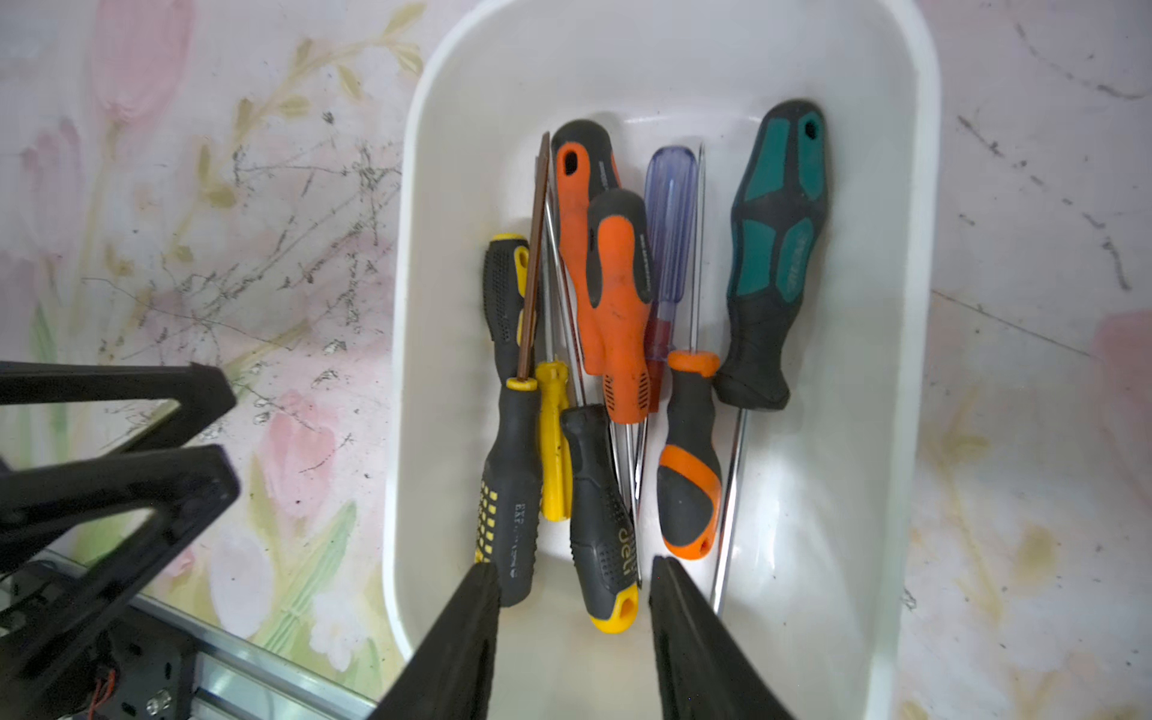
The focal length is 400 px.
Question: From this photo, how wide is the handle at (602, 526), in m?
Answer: To fit around the handle at (602, 526), the fingers should spread 0.024m.

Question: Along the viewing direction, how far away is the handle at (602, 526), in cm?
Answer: Looking through the camera, the handle at (602, 526) is about 16.6cm away.

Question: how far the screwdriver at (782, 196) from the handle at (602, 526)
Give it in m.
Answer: The distance from the screwdriver at (782, 196) to the handle at (602, 526) is 0.136m.

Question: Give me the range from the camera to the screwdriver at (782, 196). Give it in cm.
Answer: The screwdriver at (782, 196) is at a depth of 14.5cm.

